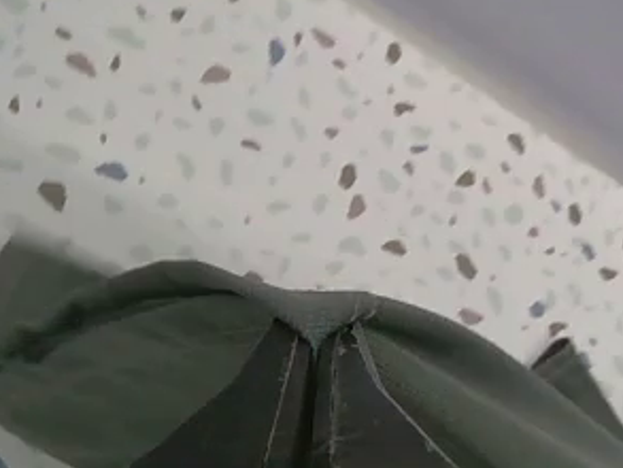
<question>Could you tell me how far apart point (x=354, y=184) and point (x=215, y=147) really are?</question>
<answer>Best guess: 0.104 meters.</answer>
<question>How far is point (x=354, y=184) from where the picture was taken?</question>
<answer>0.591 meters or so.</answer>
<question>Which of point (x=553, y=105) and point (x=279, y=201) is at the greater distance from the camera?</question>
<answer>Point (x=553, y=105) is deeper.</answer>
